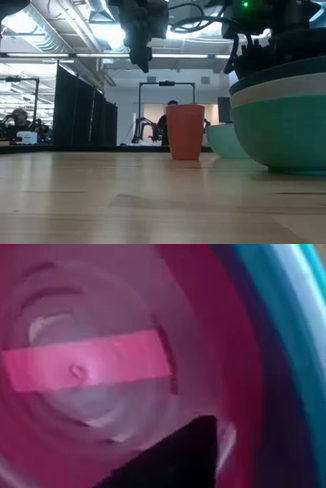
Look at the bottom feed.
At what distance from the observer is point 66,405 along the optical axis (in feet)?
0.543

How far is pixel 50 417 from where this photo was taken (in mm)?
168

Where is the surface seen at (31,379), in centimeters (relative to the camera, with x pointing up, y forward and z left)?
(-0.4, 16.7, 4.1)

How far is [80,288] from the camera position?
0.152m

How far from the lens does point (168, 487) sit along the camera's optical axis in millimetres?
73

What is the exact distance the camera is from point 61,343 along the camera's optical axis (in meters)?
0.161

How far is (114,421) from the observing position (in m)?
0.161

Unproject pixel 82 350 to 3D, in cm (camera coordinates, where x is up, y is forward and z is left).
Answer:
(0.5, 15.9, 2.4)

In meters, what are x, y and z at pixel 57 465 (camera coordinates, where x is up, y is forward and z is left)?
(-0.033, 0.168, 0.033)

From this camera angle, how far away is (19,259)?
0.155 meters

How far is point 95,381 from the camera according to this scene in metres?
0.160

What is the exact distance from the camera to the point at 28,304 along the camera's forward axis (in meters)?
0.160
